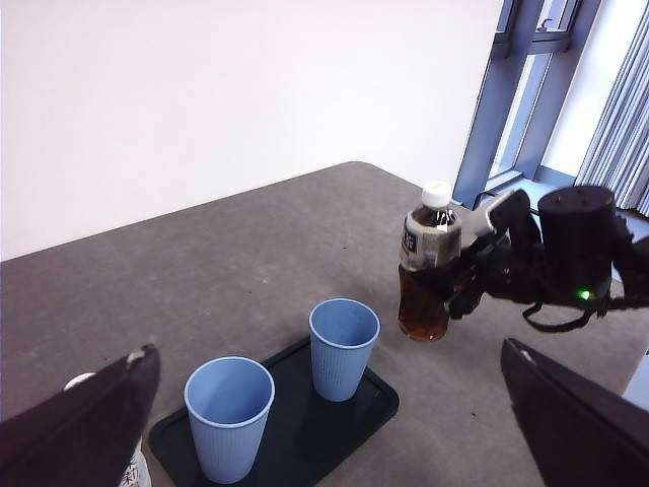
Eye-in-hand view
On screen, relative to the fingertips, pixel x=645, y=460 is lower.
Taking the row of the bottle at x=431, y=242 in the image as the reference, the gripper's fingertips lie below it.
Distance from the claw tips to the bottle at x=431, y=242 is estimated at 0.424 m.
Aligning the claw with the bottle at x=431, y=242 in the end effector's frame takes 0.113 m to the right and 0.113 m down.
